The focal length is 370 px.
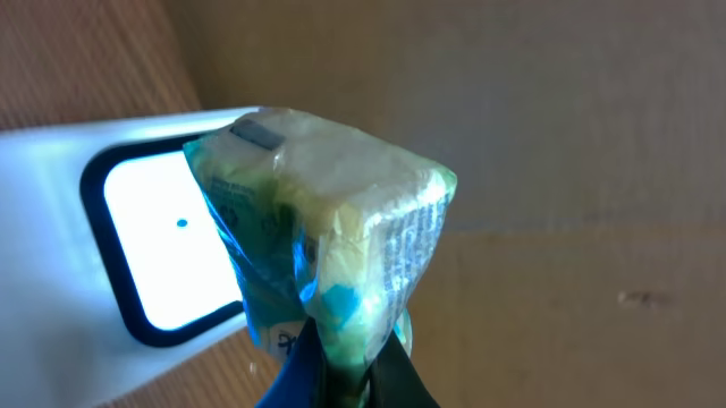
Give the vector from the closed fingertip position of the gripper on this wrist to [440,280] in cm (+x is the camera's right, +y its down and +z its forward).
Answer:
(5.0, 1.4, 13.3)

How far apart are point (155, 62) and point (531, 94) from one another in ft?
0.672

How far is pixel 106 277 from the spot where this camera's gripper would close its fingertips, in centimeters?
8.3

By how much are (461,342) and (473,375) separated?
2.6cm

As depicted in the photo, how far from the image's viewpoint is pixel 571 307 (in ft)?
0.653

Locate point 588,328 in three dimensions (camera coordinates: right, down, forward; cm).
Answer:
(12.4, 6.8, 19.8)

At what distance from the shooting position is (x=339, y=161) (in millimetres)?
75

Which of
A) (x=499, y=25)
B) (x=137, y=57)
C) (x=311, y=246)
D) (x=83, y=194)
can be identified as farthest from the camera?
(x=137, y=57)

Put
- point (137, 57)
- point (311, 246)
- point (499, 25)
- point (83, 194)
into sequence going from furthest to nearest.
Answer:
point (137, 57), point (499, 25), point (83, 194), point (311, 246)

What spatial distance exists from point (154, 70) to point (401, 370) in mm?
218

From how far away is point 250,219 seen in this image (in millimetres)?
78

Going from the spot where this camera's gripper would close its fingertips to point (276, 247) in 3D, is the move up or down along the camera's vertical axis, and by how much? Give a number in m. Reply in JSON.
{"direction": "up", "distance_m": 0.025}

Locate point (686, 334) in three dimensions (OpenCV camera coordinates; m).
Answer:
(0.160, 0.065, 0.179)

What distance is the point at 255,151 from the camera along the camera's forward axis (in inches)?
3.10

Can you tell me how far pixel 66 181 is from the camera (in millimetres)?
110

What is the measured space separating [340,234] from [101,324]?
3.97 inches

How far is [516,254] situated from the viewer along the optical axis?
20.2cm

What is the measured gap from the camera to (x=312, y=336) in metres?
0.069

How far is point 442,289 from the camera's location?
0.751ft

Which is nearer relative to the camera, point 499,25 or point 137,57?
point 499,25

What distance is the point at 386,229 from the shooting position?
6.6 cm

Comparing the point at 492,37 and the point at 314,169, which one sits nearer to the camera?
the point at 314,169

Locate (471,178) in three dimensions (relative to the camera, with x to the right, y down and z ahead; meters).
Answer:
(0.060, -0.013, 0.199)

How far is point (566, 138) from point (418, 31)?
0.295 feet

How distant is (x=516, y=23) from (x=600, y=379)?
0.197 meters

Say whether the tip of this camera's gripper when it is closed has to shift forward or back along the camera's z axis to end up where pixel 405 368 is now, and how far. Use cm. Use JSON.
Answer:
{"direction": "back", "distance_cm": 2.7}

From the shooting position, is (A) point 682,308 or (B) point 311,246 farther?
(A) point 682,308
